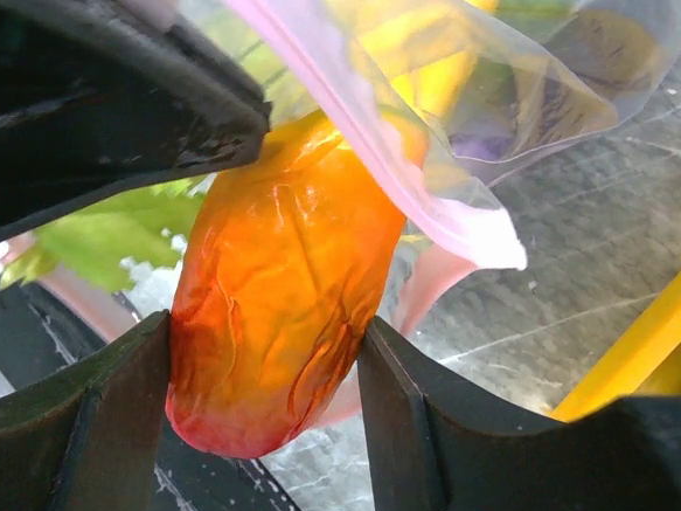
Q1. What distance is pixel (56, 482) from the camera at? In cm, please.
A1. Pixel (56, 482) sits about 6.6 centimeters away.

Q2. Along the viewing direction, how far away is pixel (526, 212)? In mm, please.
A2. 345 millimeters from the camera.

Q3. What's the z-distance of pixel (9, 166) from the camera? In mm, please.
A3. 79 millimeters or so.

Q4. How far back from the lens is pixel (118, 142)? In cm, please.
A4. Roughly 8.4 centimeters.

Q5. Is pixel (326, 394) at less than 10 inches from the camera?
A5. yes

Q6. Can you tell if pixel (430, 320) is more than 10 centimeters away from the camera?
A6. yes

